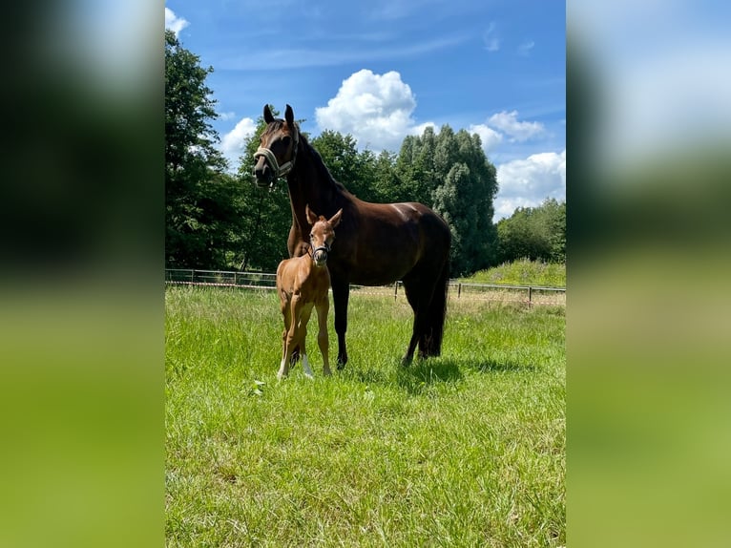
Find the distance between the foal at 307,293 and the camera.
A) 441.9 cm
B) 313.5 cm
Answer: A) 441.9 cm
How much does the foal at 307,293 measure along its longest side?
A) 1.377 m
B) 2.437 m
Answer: A) 1.377 m
